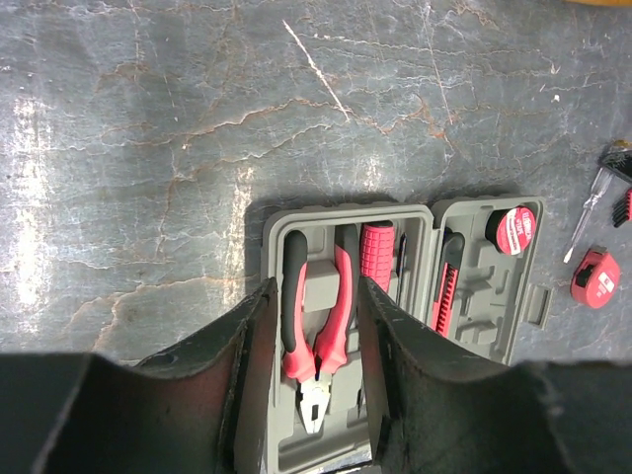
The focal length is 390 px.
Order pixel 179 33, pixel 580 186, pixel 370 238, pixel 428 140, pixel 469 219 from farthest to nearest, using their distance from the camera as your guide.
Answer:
pixel 580 186 → pixel 469 219 → pixel 428 140 → pixel 370 238 → pixel 179 33

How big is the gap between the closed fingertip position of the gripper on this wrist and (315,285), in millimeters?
95

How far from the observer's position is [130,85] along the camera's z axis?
18.6 cm

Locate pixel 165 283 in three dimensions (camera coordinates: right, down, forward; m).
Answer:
(-0.090, 0.026, 0.222)

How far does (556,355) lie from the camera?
0.469 meters

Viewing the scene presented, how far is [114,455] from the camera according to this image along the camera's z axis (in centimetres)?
3.9

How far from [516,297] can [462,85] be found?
199mm

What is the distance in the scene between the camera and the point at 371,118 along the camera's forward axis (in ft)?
0.830

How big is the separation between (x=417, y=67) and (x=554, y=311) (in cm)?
33.3

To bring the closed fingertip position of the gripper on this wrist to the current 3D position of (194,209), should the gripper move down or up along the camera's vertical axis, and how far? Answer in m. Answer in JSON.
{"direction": "up", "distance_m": 0.036}

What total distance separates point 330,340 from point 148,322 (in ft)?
0.377

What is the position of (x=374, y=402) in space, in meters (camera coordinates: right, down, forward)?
(0.014, 0.044, 0.104)

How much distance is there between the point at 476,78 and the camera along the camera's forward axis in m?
0.285

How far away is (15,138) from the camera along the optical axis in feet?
0.562

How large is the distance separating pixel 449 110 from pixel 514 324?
213 millimetres

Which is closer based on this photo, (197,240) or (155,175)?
(155,175)

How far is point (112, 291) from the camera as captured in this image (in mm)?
209

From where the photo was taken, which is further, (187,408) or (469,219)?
(469,219)

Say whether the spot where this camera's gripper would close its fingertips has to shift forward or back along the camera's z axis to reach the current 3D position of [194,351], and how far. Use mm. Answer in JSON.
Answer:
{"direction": "back", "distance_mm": 68}

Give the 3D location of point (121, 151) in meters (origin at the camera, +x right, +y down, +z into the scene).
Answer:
(-0.100, -0.043, 0.192)

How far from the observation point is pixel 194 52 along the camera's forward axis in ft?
0.638

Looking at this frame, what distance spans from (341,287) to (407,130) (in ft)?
0.387

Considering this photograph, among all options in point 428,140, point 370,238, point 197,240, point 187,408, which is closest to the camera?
point 187,408

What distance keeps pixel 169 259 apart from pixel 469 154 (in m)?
0.233

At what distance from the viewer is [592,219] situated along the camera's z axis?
1.368 ft

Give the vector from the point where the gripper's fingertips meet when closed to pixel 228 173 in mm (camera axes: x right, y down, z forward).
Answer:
(-51, -57, 71)

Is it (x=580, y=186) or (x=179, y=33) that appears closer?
(x=179, y=33)
